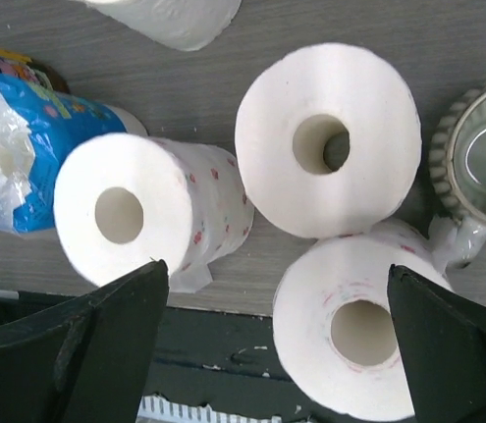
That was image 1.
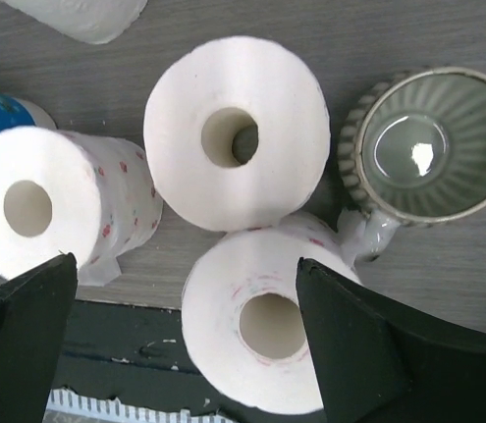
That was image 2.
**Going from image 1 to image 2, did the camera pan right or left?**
right

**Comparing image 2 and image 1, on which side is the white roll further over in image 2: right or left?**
left

